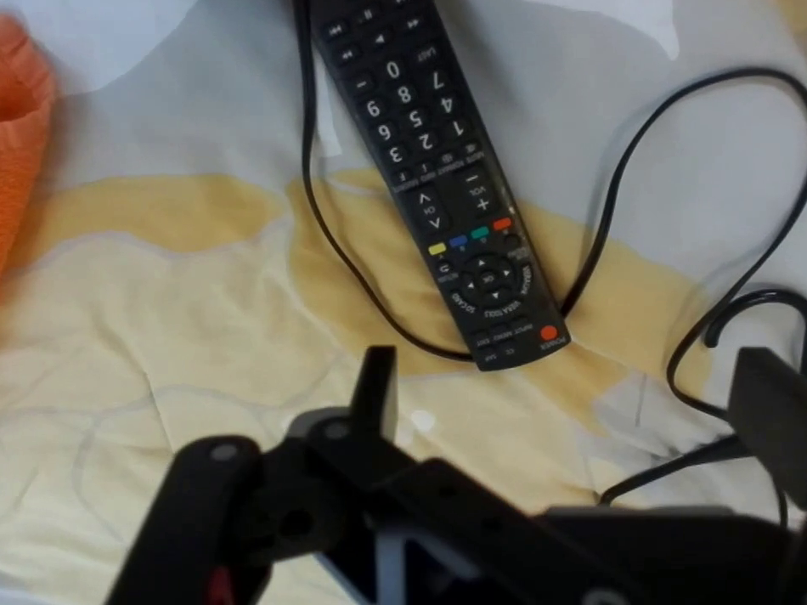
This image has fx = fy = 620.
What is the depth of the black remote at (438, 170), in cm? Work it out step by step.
Real size ≈ 4.8 cm
Endpoints: (391, 190), (492, 148)
Apparent size = √((492 − 391)² + (190 − 148)²) = 109 px
Depth = focal length × real size / apparent size = 620 × 4.8 / 109 = 27.3 cm
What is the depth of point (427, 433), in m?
0.351
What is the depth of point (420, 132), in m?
0.262
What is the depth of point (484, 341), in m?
0.309
